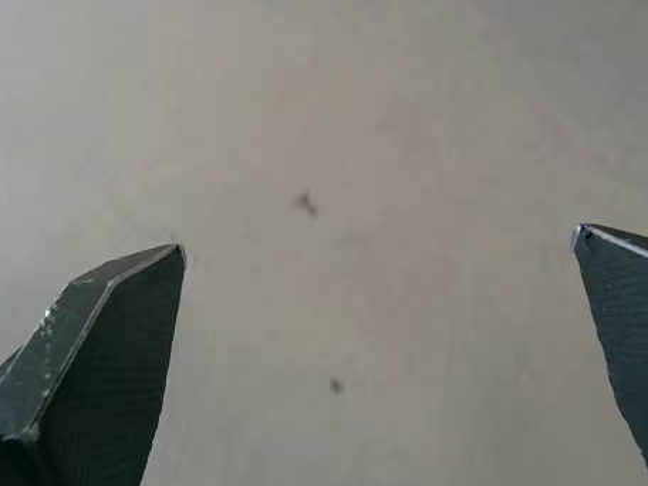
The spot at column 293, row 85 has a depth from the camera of 8.4 in.
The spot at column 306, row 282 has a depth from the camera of 6.2 in.
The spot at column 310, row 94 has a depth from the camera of 8.3 in.
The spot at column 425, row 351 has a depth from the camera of 5.5 in.
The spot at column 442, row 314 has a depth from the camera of 5.8 in.
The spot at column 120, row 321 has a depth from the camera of 2.9 in.
